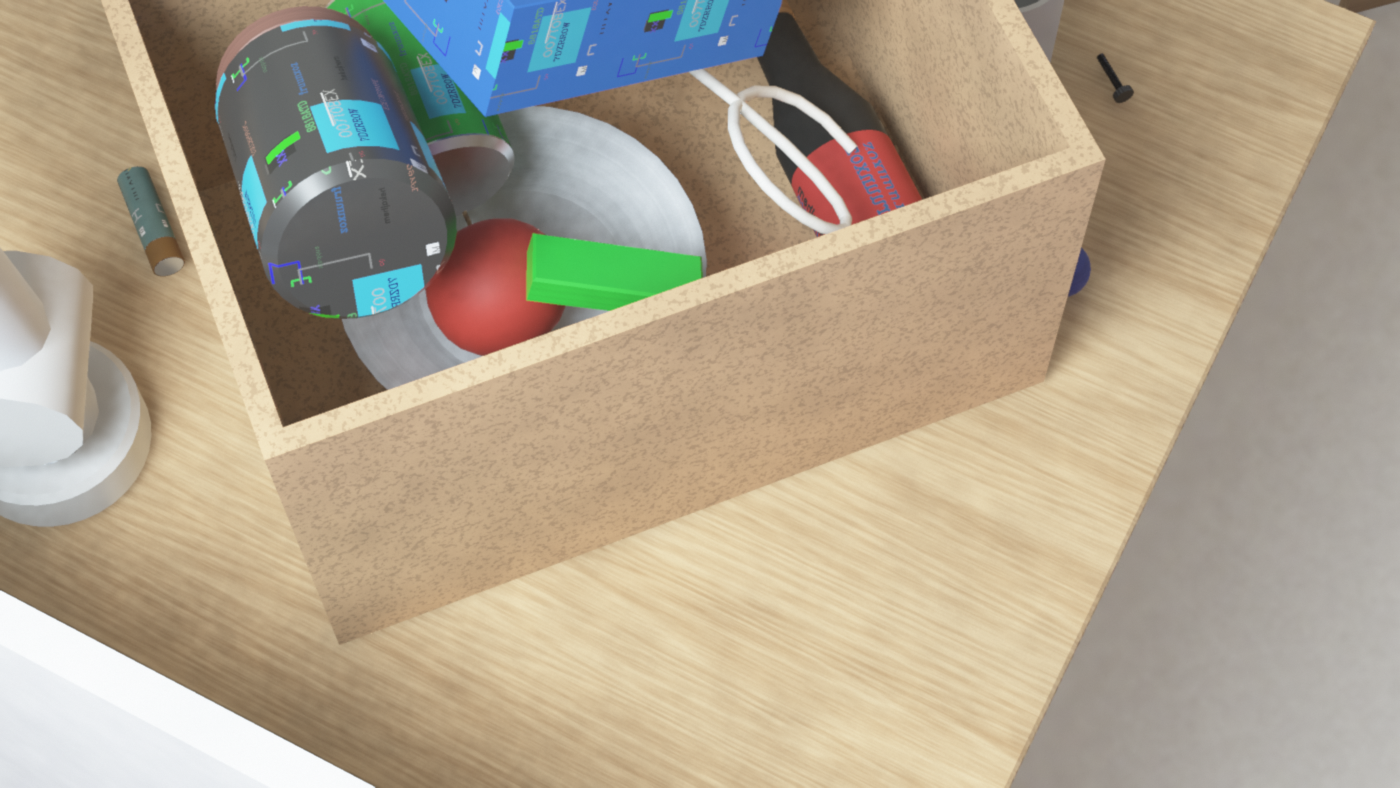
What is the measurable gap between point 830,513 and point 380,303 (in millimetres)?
292

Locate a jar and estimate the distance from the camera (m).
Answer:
(331, 165), 0.991 m

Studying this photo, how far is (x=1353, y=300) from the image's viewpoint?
2.145 meters

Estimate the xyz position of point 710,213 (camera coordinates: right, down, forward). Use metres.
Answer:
(0.006, -0.101, 1.290)

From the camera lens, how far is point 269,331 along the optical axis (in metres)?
1.257

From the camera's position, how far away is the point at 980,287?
3.647ft

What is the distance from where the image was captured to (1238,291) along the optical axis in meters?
1.271

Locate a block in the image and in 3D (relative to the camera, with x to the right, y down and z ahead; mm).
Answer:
(602, 272), at (-47, -59, 1110)

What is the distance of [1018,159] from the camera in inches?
44.22

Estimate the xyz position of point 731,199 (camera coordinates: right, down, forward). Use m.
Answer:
(0.018, -0.109, 1.294)

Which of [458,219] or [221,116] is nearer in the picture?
[221,116]

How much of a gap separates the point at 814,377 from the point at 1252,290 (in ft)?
3.700

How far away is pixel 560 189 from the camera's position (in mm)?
1217

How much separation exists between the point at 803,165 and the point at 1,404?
16.37 inches

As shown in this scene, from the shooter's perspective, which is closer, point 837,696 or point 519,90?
point 519,90

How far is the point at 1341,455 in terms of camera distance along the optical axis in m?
2.073

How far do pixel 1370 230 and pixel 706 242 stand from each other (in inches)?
43.35

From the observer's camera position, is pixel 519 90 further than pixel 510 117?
No

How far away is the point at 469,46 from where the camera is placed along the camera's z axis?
1049 mm
